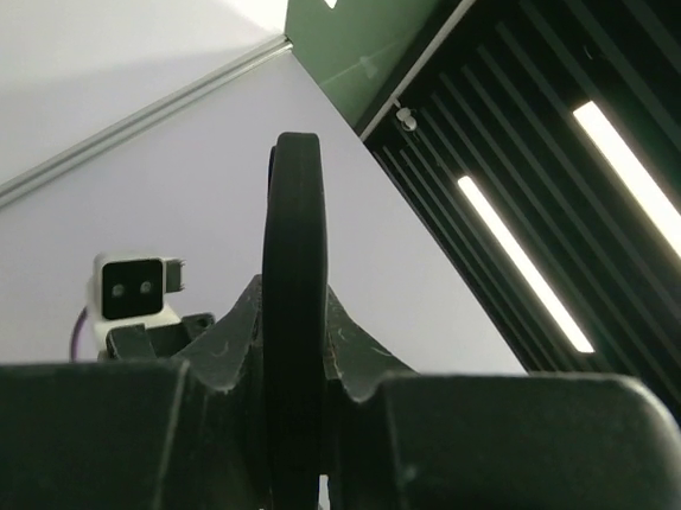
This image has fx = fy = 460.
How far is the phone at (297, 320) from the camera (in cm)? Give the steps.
Actual span: about 1.2 cm
Edge pixels: (262, 320), (324, 321)
Span in pixels = sqrt((324 - 262)^2 + (321 - 320)^2) = 62 px
Distance from the camera = focal length * actual span / span in pixels = 460 * 1.2 / 62 = 8.9 cm
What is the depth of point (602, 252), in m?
2.034
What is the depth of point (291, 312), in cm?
8.5
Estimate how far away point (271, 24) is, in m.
0.938
